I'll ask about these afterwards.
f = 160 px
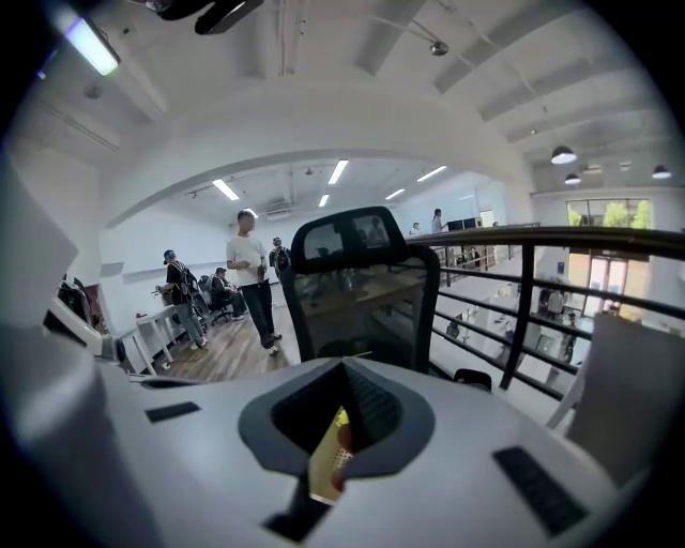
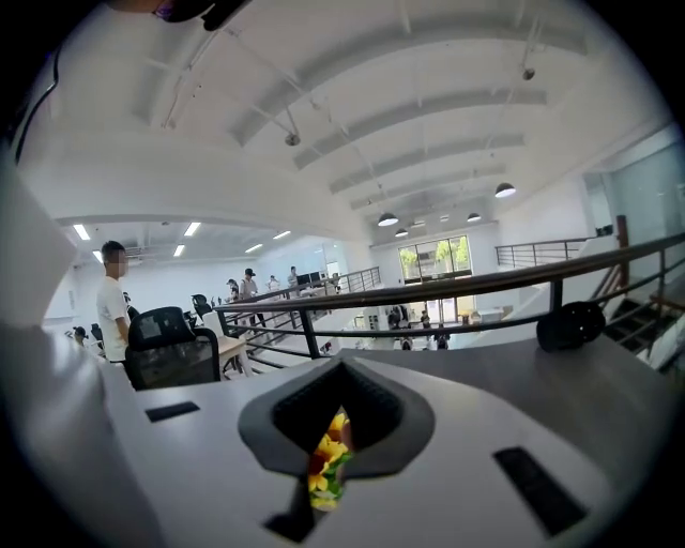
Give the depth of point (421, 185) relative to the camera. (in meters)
~4.35 meters.
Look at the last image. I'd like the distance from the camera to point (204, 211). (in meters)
~1.56 meters.
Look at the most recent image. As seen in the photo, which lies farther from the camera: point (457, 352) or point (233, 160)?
Point (233, 160).
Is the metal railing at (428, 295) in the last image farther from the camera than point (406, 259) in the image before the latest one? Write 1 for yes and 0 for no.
1
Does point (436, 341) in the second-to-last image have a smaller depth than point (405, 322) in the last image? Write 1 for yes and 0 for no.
1
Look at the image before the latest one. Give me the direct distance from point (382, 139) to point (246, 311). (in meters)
~3.97 meters.
